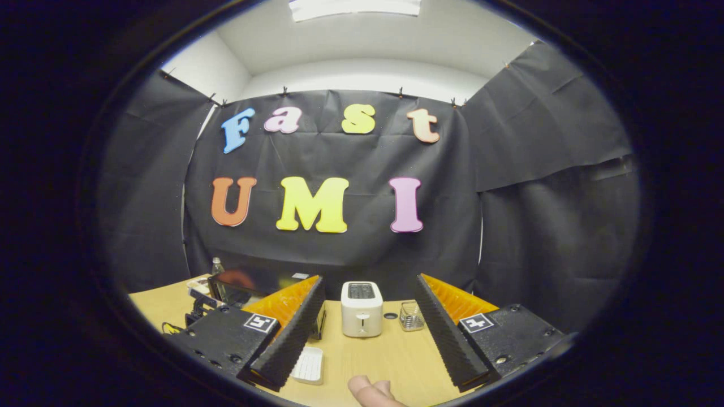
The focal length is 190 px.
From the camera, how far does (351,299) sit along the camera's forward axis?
0.495m

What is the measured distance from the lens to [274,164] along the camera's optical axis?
0.883 meters

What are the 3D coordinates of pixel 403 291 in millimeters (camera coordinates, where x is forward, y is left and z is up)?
(846, -208, -503)

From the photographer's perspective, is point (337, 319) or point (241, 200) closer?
point (337, 319)

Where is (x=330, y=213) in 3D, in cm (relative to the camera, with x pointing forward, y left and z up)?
(88.6, 16.8, -3.2)

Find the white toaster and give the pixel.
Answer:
[362, 308]

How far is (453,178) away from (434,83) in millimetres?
939

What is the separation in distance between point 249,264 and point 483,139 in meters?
1.485

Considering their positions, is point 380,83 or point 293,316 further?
point 380,83

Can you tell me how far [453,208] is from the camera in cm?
89.9

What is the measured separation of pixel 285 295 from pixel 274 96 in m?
1.360

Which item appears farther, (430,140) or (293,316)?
(430,140)

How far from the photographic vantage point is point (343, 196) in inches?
35.43

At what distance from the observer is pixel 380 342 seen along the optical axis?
43.8cm

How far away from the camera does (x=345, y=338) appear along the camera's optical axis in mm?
450

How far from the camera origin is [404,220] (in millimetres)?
887

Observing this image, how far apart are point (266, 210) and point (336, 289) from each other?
0.586 metres

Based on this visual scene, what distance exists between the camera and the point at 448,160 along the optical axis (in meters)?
0.923
